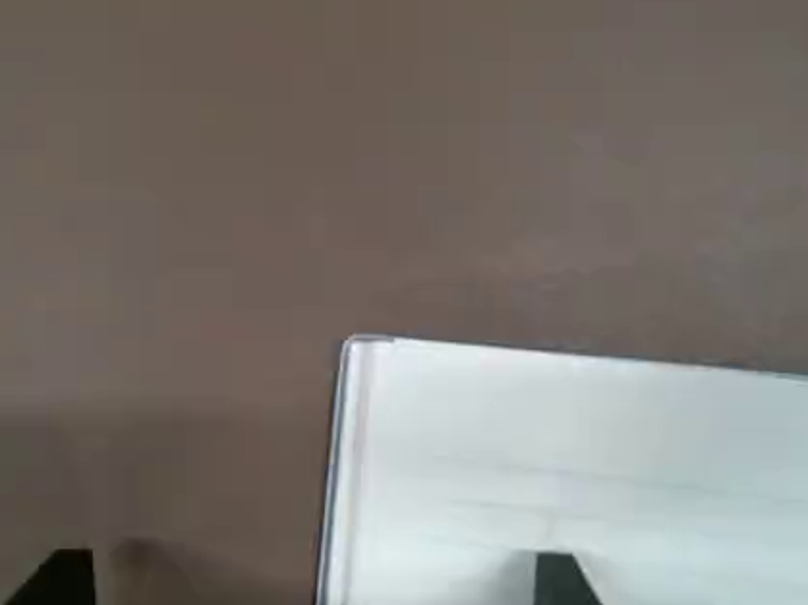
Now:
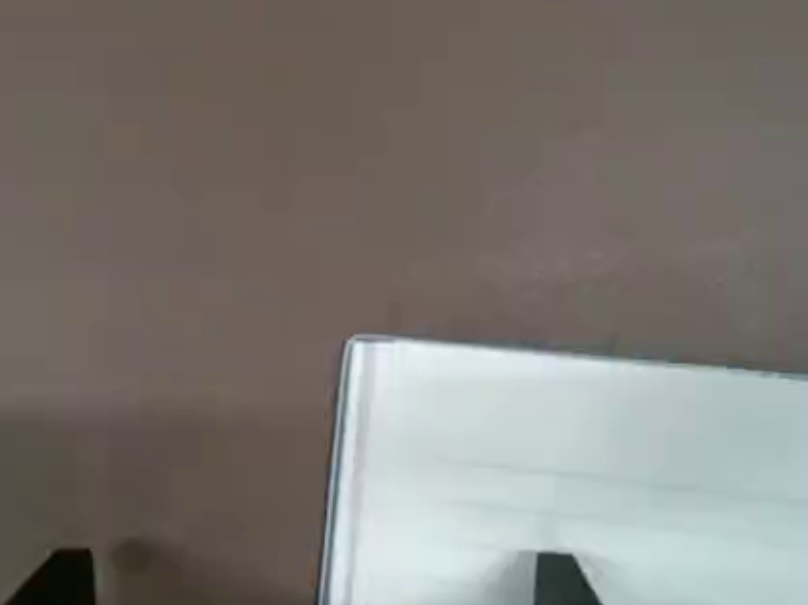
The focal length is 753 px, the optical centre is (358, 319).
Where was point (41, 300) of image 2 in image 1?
[38, 300]
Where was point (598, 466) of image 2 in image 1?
[597, 466]
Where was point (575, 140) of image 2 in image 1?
[574, 137]
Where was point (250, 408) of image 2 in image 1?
[248, 408]
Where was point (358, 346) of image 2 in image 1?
[356, 346]
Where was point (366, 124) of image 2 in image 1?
[364, 122]
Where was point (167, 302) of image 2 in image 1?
[164, 302]
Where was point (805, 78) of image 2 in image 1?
[805, 74]
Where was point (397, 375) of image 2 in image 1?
[395, 375]
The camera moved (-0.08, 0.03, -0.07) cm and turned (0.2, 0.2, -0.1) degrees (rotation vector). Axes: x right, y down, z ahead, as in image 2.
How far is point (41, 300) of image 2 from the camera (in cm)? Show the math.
In image 1: (38, 300)
Lens distortion: small
Without the rotation = (38, 300) rotated by (-0.2, -0.2, 0.1) degrees = (35, 302)
Parallax in x = 35 - 41 = -6 px, too small to triangulate
Depth ≈ 16.3 cm
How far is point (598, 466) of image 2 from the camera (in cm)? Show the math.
In image 1: (597, 466)
Lens distortion: small
Without the rotation = (597, 466) rotated by (-0.2, -0.2, 0.1) degrees = (594, 469)
Parallax in x = 594 - 598 = -4 px, too small to triangulate
Depth ≈ 14.9 cm
